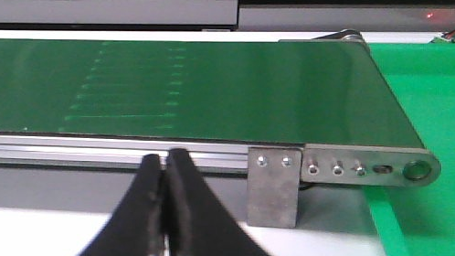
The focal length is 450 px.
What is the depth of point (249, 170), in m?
0.287
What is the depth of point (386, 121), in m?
0.293
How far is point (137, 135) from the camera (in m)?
0.300
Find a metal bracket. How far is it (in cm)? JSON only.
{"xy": [272, 166], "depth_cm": 28.3}
